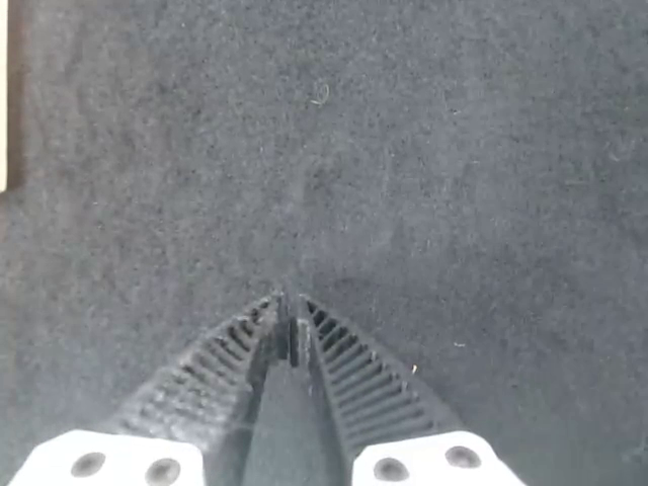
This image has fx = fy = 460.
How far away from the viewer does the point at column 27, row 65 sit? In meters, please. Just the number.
0.14
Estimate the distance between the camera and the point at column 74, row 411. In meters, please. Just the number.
0.13
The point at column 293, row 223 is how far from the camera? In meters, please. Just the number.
0.14
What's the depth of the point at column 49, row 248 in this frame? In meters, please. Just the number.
0.14
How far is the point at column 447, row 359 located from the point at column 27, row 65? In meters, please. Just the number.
0.16
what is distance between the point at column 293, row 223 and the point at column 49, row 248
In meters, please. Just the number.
0.08
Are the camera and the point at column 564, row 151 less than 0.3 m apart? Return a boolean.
true
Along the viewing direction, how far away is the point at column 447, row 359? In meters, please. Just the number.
0.13
